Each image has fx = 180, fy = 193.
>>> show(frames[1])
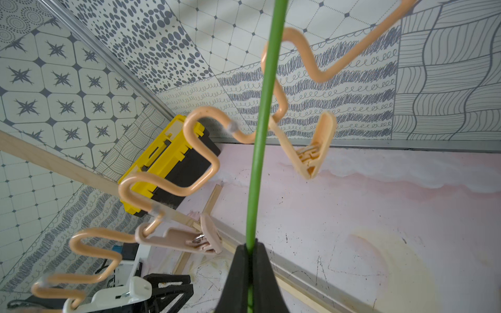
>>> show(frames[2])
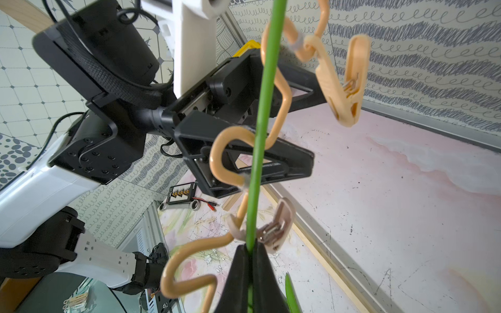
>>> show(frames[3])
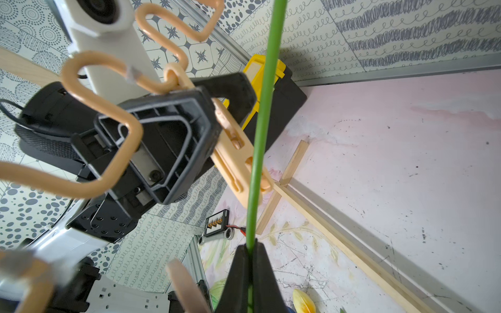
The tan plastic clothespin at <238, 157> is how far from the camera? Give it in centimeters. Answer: 8.7 centimeters
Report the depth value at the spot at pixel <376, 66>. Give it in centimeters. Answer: 42.0 centimeters
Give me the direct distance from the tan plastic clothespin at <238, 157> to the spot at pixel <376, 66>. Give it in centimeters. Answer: 49.5 centimeters
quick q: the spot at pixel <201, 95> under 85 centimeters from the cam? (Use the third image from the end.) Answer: Yes
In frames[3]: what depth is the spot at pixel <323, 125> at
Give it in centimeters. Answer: 47.2 centimeters
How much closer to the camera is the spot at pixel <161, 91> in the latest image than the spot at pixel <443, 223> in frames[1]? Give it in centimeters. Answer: 23.2 centimeters
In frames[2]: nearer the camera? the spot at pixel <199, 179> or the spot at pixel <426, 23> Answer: The spot at pixel <199, 179>
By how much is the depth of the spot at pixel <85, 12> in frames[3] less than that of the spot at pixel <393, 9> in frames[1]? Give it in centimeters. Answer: 15.9 centimeters
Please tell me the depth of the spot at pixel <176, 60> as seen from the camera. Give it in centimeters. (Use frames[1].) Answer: 52.1 centimeters
